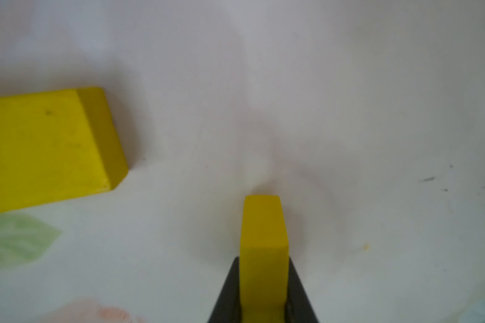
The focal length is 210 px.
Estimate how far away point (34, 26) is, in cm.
6.2
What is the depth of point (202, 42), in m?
0.07
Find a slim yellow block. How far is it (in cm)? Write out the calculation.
Position in the image: (47, 151)
Edges: (37, 93), (50, 202)
Span in pixels = √((50 - 37)² + (202 - 93)²) = 110 px
Physical span ≈ 3.0 cm
Depth = focal length × physical span / span in pixels = 210 × 3.0 / 110 = 5.7 cm
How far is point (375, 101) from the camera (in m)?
0.09
